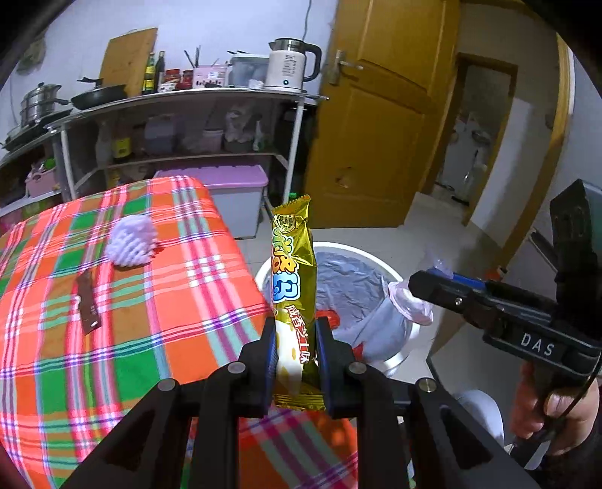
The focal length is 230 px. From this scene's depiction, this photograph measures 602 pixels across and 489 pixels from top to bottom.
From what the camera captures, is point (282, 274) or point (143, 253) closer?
point (282, 274)

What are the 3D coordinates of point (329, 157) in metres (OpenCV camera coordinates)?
(0.154, -0.523, 1.053)

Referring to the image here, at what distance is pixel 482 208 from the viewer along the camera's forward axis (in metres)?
1.80

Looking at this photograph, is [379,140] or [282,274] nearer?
[282,274]

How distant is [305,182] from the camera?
111.3cm

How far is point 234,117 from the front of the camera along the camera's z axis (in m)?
0.86

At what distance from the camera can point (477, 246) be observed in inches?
65.98

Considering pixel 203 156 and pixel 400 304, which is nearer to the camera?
pixel 400 304

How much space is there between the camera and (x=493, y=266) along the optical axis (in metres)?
1.45

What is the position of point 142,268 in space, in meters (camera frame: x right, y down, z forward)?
(-0.184, 0.007, 0.228)

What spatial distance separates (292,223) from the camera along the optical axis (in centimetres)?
14.5

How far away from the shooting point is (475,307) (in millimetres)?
98

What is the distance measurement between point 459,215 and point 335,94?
7.273 ft

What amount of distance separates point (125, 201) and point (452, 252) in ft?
6.14

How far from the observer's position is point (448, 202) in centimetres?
246.6

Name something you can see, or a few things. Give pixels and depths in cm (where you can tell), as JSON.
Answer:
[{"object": "white foam net", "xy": [132, 243]}, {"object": "kitchen shelf", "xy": [181, 109], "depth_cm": 90.4}, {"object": "gold snack wrapper", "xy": [295, 271], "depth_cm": 12.7}, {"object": "counter", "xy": [113, 301], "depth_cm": 18.5}, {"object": "white kettle", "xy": [288, 66], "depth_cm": 61.7}, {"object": "small dark wrapper", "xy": [87, 303]}]

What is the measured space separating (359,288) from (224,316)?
0.945 ft

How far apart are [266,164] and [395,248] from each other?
933 millimetres
